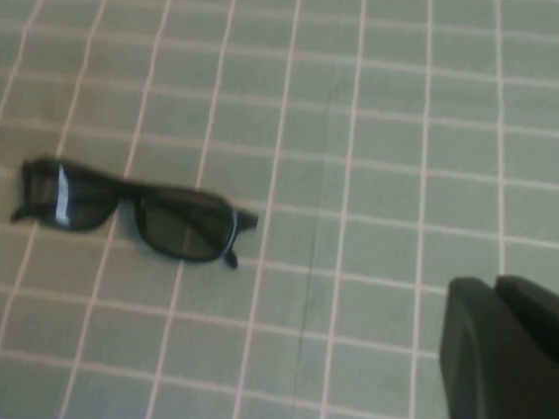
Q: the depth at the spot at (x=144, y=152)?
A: Around 42.4 cm
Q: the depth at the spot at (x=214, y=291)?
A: Around 38.0 cm
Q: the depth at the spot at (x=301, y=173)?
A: Around 41.4 cm
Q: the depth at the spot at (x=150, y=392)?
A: Around 35.6 cm
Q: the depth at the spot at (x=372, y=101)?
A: Around 43.7 cm
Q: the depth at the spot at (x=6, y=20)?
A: Around 47.9 cm
